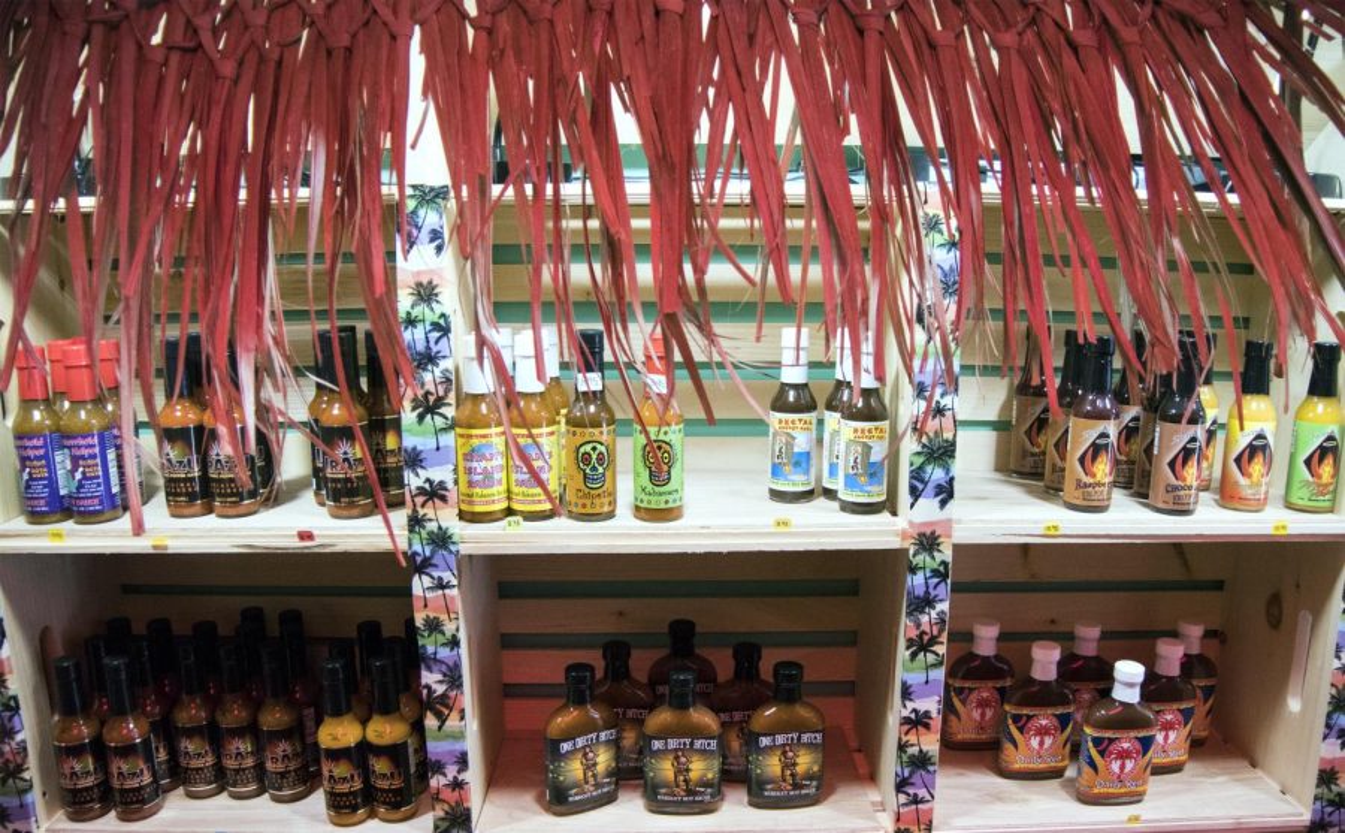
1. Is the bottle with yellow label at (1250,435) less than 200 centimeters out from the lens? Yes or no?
yes
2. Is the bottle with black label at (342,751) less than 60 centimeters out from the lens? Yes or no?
no
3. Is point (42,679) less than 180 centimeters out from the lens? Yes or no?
yes
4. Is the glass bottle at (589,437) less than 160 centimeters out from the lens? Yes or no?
yes
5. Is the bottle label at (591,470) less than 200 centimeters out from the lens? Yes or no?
yes
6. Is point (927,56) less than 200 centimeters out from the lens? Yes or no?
yes
